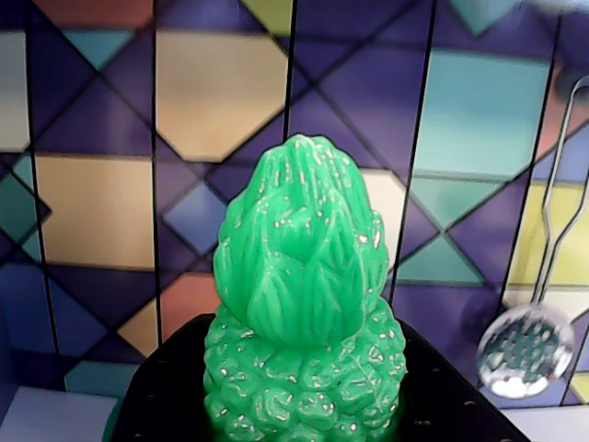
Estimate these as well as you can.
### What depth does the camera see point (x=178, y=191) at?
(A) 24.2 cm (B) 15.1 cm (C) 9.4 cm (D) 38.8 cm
(A) 24.2 cm

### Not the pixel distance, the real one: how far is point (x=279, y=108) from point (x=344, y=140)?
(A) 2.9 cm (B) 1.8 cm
(A) 2.9 cm

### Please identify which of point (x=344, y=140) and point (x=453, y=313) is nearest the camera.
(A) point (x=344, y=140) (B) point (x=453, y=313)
(A) point (x=344, y=140)

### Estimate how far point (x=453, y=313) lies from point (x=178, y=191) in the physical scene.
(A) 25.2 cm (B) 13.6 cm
(B) 13.6 cm

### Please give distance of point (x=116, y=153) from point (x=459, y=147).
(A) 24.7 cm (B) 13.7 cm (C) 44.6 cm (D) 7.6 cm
(B) 13.7 cm

